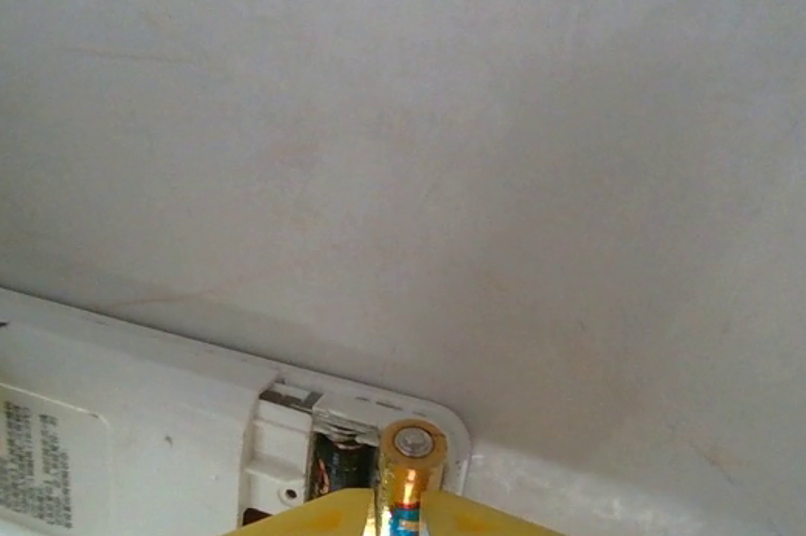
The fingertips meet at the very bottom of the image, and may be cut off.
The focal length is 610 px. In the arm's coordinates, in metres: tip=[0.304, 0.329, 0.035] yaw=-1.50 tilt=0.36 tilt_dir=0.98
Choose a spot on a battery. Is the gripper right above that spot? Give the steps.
Battery: at (412, 447)
Going straight down, the gripper lands at: (398, 518)
Error right in the image ~ 0.003 m
Error up in the image ~ 0.014 m
Image right, in the arm's axes = (cos(yaw), sin(yaw)) = (cos(-1.50), sin(-1.50)) = (0.071, -0.997)
Image up, in the arm's axes = (-sin(yaw), cos(yaw)) = (0.997, 0.071)
Move = error right * image right + error up * image up = 0.003 * (0.071, -0.997) + 0.014 * (0.997, 0.071) = (0.014, -0.002) m
Goal = tip + move = (0.304, 0.329) + (0.014, -0.002) = (0.318, 0.327) m
Distance to move = sqrt(0.014**2 + (-0.002)**2) = 0.014 m
Lined up (within 0.02 m)? 0.014 < 0.02, so yes
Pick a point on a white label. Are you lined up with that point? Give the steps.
White label: at (47, 485)
Going straight down, the gripper lands at: (398, 518)
Error right in the image ~ -0.070 m
Error up in the image ~ -0.007 m (as if seen from straight overhead; perspective puts the point's pixel above the landing spot)
Image right, in the arm's axes = (cos(yaw), sin(yaw)) = (cos(-1.50), sin(-1.50)) = (0.071, -0.997)
Image up, in the arm's axes = (-sin(yaw), cos(yaw)) = (0.997, 0.071)
Move = error right * image right + error up * image up = -0.070 * (0.071, -0.997) + (-0.007) * (0.997, 0.071) = (-0.012, 0.069) m
Goal = tip + move = (0.304, 0.329) + (-0.012, 0.069) = (0.292, 0.398) m
Distance to move = sqrt((-0.012)**2 + 0.069**2) = 0.070 m
Lined up (within 0.02 m)? 0.070 >= 0.02, so no
